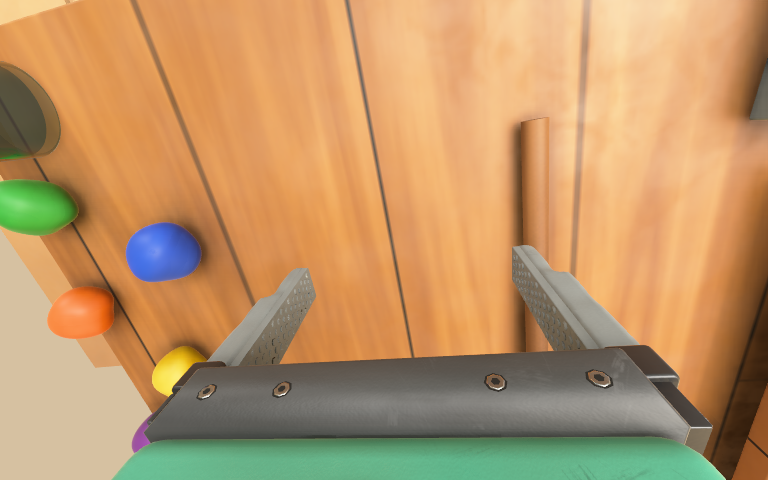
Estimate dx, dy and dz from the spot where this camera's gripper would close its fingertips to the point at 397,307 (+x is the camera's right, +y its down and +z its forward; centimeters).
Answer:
(-0.2, 3.8, 8.1)

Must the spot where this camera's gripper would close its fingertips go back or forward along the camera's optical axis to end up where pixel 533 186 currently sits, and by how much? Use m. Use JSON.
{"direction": "forward", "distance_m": 0.020}

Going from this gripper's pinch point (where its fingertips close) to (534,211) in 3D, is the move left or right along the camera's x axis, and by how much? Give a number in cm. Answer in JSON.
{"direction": "right", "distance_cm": 8.4}

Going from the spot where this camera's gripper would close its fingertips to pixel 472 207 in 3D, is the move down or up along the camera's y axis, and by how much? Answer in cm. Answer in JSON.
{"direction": "up", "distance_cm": 4.1}

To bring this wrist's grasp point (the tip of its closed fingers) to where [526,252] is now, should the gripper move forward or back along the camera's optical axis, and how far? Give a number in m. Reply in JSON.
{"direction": "back", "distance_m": 0.022}

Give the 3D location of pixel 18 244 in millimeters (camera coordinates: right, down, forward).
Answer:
(-1714, 21, 1375)

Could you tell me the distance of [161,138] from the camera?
210mm

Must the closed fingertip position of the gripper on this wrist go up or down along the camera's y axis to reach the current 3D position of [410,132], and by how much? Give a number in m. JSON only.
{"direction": "up", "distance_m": 0.089}

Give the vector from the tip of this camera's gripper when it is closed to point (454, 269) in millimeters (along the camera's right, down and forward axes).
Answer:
(42, 4, 63)

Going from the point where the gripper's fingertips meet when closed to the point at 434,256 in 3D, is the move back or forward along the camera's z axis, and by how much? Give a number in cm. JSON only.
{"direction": "forward", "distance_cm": 6.1}

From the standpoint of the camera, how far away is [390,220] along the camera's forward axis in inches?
8.54

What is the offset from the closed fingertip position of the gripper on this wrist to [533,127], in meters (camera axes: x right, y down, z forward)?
(0.075, -0.084, 0.008)

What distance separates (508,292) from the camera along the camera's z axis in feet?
0.754

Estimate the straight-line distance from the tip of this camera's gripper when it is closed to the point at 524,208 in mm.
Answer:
94

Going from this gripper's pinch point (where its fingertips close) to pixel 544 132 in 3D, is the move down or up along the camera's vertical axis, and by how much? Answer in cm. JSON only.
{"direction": "up", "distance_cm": 8.1}

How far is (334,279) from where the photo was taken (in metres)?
0.240

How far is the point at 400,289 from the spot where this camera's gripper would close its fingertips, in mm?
78

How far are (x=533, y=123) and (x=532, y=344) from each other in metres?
0.159
